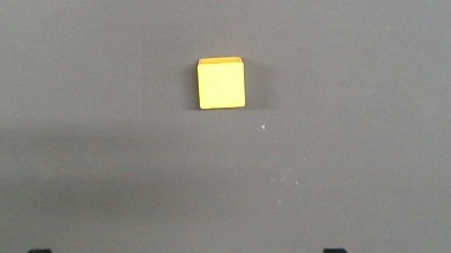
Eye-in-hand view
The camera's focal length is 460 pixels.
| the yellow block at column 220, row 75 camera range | 50.0 cm. |
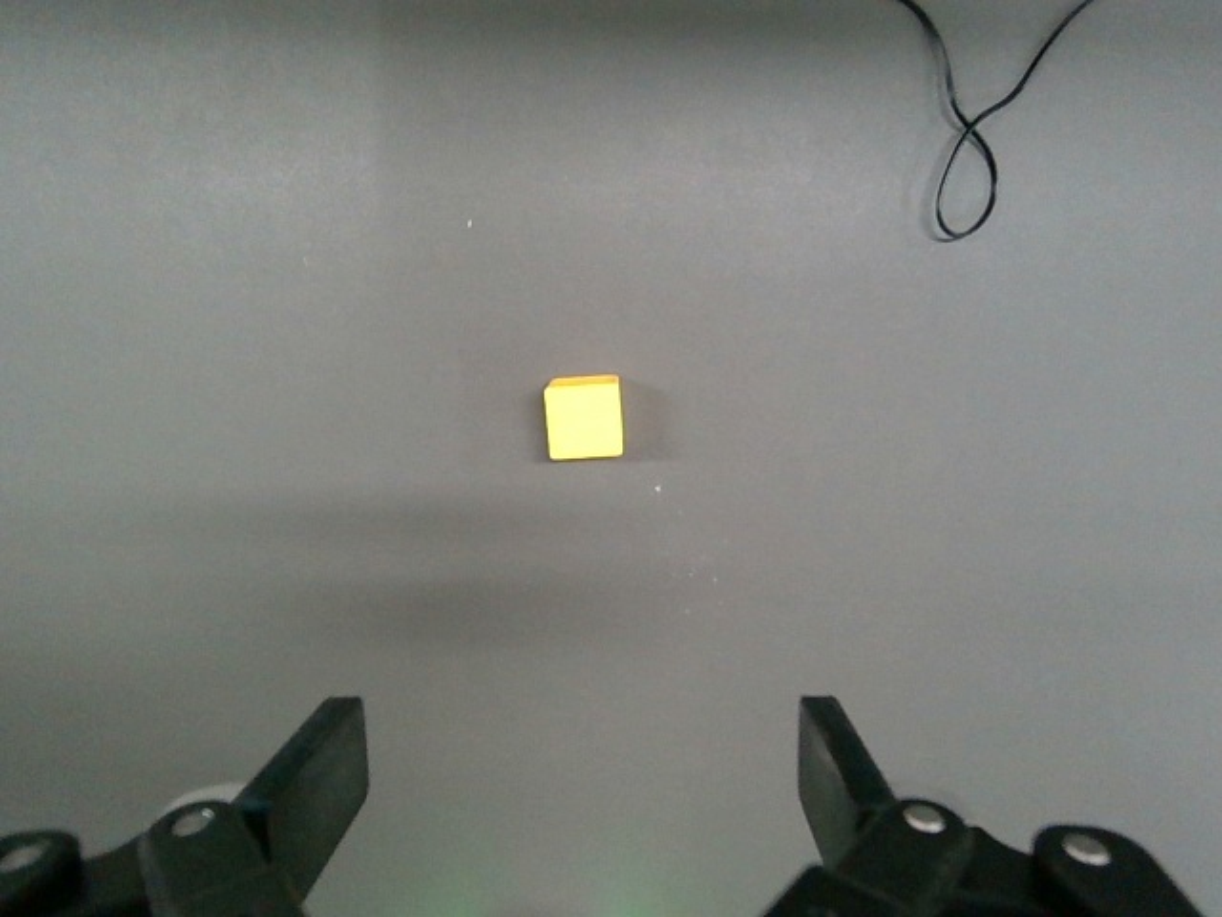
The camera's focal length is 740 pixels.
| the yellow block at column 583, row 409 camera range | 49.7 cm. |
